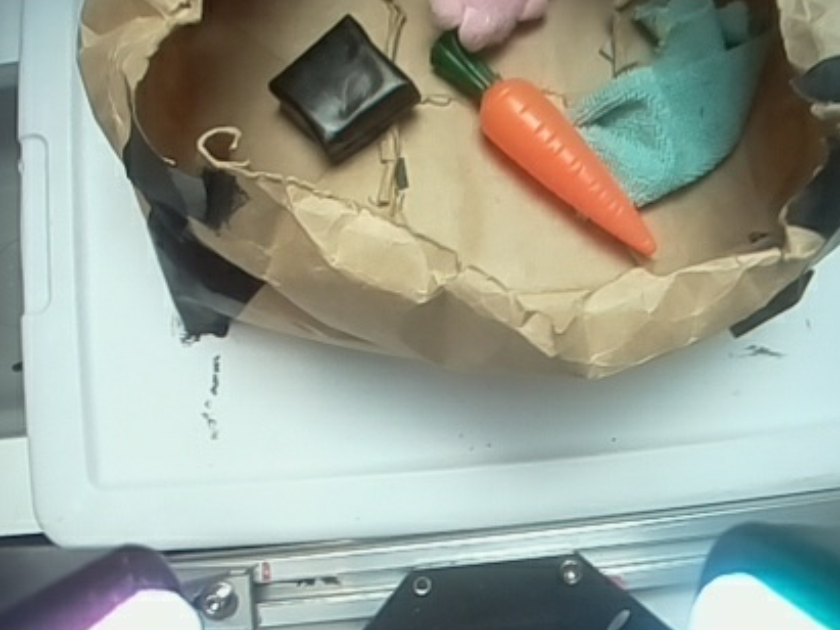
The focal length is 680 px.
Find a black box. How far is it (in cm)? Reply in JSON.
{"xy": [344, 86], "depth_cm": 27.6}
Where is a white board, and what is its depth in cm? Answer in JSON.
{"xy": [479, 432], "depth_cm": 28.9}
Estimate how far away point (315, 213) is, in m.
0.176
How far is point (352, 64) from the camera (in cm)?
27.6
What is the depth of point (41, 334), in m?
0.296
